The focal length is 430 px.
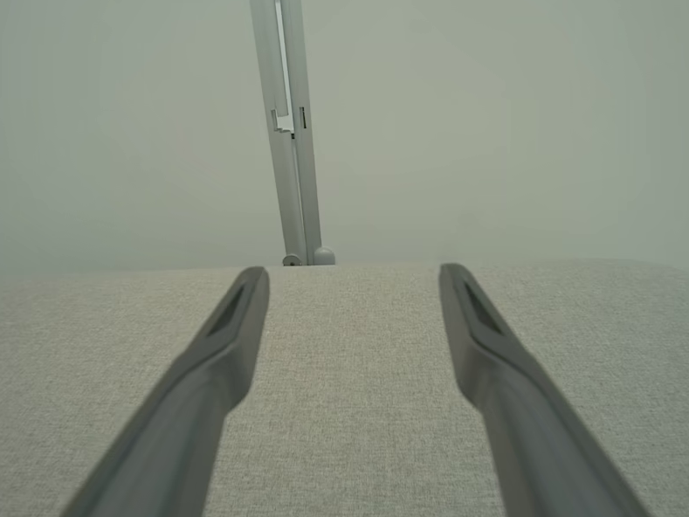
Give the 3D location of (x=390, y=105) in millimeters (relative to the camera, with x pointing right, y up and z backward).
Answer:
(75, 246, -687)

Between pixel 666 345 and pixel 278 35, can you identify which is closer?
pixel 666 345

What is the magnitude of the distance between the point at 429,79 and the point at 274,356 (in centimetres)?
51.7

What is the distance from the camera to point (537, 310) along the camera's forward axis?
388 millimetres

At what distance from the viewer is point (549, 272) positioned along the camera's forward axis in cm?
45.3

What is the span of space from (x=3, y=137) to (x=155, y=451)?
915mm

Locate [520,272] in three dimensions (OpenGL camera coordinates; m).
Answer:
(0.187, -0.015, -0.460)

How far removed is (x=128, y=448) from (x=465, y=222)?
752 mm

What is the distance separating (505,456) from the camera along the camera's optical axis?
7.2 centimetres

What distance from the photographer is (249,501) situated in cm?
23.9

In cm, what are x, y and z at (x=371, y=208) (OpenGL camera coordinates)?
(4.9, 8.9, -77.0)

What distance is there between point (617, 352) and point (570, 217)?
1.567 ft

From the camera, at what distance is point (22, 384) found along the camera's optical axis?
1.073 feet

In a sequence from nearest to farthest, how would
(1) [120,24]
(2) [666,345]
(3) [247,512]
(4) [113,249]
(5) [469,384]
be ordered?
1. (5) [469,384]
2. (3) [247,512]
3. (2) [666,345]
4. (1) [120,24]
5. (4) [113,249]

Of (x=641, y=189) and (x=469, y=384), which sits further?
(x=641, y=189)

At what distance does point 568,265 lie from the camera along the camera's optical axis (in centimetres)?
46.9

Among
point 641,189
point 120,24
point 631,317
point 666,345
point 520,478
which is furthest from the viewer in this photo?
point 641,189

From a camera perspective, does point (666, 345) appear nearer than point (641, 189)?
Yes

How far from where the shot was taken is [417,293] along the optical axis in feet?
1.389

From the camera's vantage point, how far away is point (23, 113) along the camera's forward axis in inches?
28.04

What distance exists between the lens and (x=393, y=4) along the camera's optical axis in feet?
2.045

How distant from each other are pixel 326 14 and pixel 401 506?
644 millimetres

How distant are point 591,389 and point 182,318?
0.335 metres
